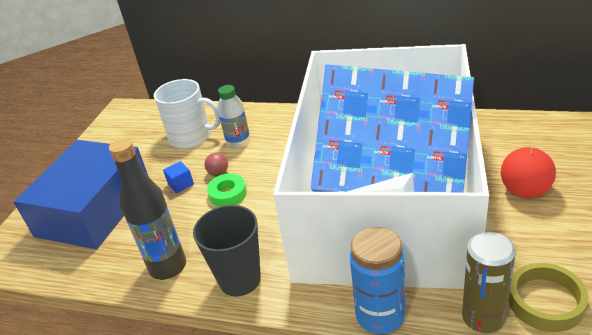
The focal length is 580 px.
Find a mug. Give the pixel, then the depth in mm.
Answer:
(185, 113), 1088 mm

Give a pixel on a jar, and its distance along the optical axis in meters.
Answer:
(378, 279), 0.676 meters

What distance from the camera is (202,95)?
1456 millimetres

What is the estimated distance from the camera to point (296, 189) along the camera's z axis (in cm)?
84.9

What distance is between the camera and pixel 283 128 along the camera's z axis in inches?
45.14

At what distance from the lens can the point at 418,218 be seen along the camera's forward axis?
0.718 m

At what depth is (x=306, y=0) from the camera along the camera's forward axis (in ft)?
4.017

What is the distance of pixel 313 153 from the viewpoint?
99.4cm

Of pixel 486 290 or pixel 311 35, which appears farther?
pixel 311 35

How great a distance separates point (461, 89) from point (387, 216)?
21.9 centimetres

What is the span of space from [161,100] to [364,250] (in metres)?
0.613

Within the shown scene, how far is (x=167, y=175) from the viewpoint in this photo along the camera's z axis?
3.334 feet

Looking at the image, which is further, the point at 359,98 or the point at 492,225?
the point at 492,225

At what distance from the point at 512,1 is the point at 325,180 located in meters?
0.596

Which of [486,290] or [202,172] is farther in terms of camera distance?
[202,172]

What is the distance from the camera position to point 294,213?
74.5 centimetres

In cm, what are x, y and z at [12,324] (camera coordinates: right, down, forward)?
(-88.2, 49.1, 180.6)

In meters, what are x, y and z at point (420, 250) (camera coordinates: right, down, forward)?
(0.162, 0.108, 0.753)

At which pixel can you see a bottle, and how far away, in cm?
(147,214), 79.2 cm

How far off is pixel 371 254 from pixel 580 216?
0.388 meters
